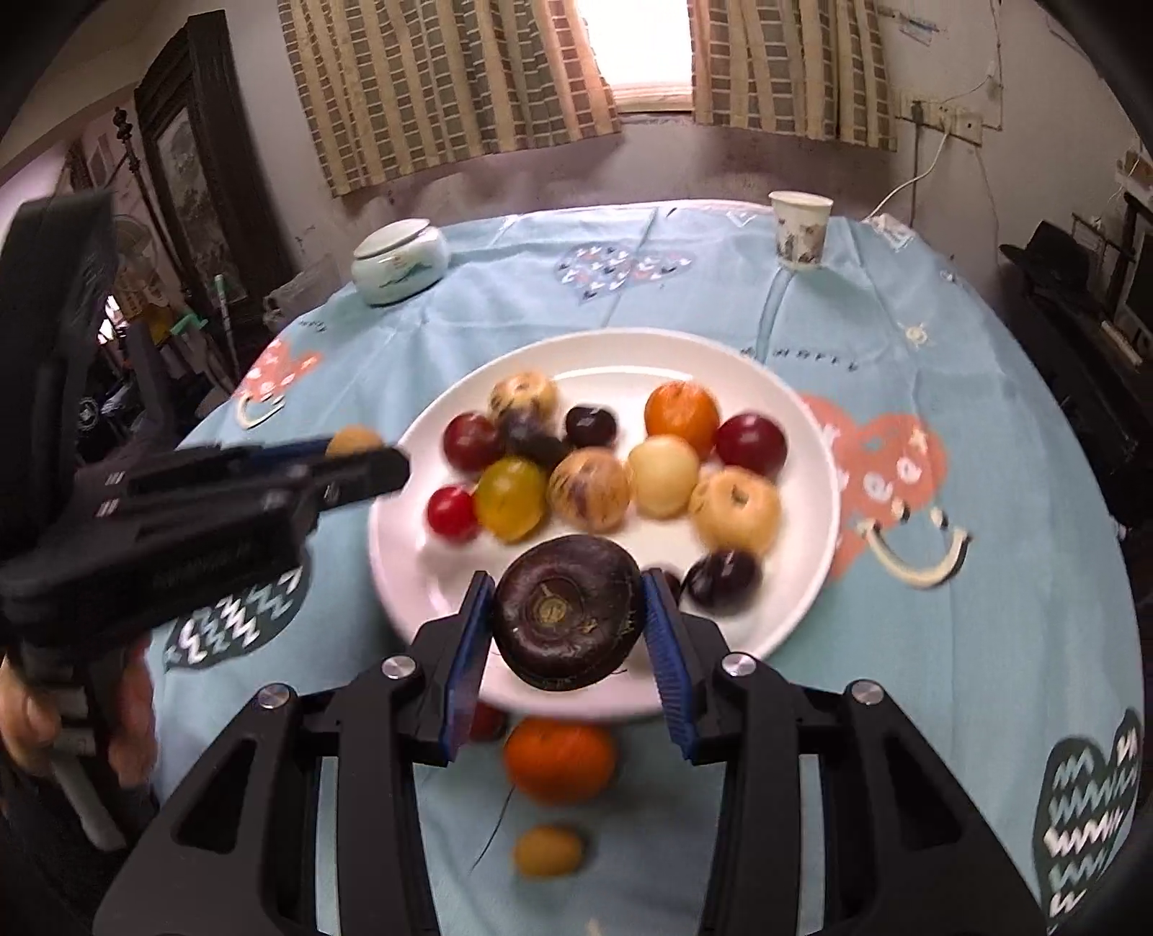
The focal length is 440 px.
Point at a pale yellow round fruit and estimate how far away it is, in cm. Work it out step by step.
Position in the image: (666, 466)
Opposite edges: (658, 435), (674, 516)
Size in pixels = √((674 − 658)² + (516 − 435)²) = 83 px
Physical size ≈ 4.2 cm
Depth = focal length × physical size ÷ size in pixels = 440 × 4.2 ÷ 83 = 22.3 cm
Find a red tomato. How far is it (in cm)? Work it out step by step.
Position in the image: (450, 515)
Opposite edges: (444, 486), (457, 542)
Size in pixels = √((457 − 444)² + (542 − 486)²) = 57 px
Physical size ≈ 3.2 cm
Depth = focal length × physical size ÷ size in pixels = 440 × 3.2 ÷ 57 = 24.7 cm
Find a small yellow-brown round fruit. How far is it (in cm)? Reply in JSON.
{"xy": [354, 433], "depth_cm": 15.9}
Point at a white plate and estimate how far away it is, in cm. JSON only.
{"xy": [614, 369], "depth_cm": 30.7}
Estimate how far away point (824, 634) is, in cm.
17.8
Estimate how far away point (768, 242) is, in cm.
45.5
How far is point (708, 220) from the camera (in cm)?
51.7
